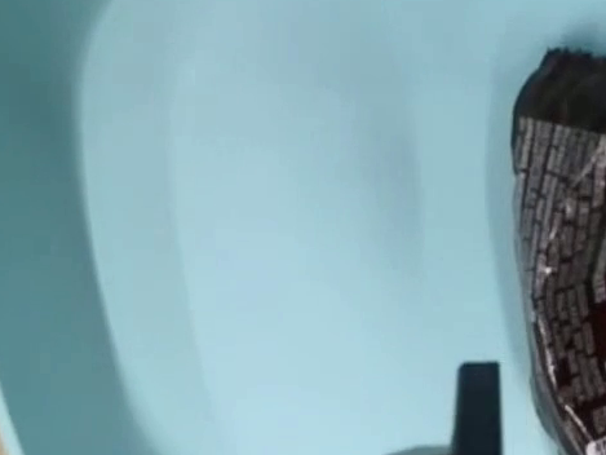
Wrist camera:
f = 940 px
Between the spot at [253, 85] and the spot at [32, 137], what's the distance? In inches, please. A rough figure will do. Estimated: 2 in.
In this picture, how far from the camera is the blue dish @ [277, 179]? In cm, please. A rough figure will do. 22 cm from the camera.
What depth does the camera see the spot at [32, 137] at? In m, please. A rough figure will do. Close to 0.22 m.
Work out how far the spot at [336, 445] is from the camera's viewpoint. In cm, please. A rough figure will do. The depth is 24 cm.
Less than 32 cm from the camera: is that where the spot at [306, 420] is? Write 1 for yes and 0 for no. 1
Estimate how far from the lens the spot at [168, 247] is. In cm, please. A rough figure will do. The depth is 23 cm.
